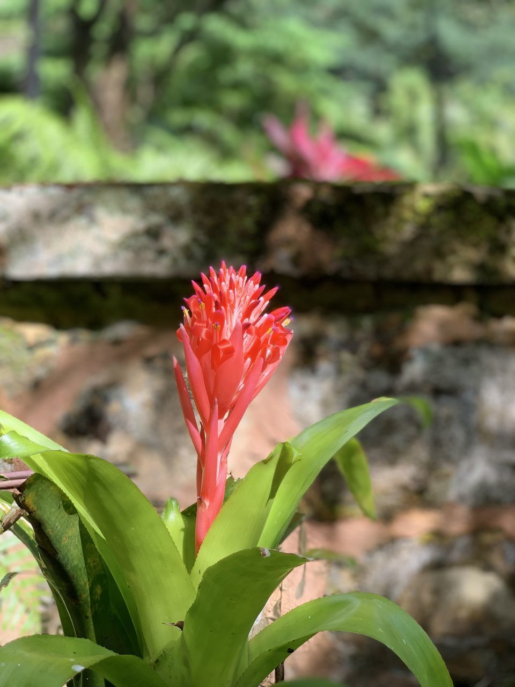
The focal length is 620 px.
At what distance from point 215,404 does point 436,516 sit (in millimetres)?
785

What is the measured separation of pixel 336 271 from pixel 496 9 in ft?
41.7

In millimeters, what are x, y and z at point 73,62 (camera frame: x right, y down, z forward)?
(-1796, -2745, 6062)

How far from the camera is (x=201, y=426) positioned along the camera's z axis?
1.70 ft

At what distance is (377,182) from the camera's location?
4.34ft

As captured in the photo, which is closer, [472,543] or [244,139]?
[472,543]

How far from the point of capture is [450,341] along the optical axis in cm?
118

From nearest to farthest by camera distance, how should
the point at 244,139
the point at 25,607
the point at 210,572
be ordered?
the point at 210,572 < the point at 25,607 < the point at 244,139

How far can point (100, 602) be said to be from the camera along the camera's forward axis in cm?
50

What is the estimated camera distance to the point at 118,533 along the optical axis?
0.45m

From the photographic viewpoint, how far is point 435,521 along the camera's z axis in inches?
44.7

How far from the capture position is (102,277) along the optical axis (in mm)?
1137

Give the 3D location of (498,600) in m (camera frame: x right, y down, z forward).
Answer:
(0.42, 0.44, 1.07)

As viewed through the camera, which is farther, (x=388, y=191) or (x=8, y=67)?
(x=8, y=67)

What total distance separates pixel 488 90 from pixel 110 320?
12.2 m

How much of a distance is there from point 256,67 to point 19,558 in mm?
9316

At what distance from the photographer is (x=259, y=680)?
1.62 ft

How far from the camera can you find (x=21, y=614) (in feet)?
2.26

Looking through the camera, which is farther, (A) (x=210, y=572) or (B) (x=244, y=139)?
(B) (x=244, y=139)

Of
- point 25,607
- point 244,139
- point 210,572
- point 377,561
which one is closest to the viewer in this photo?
point 210,572

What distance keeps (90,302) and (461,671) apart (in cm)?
90

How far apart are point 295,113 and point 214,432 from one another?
975 centimetres

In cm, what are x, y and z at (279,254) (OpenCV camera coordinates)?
(4, -16, 113)
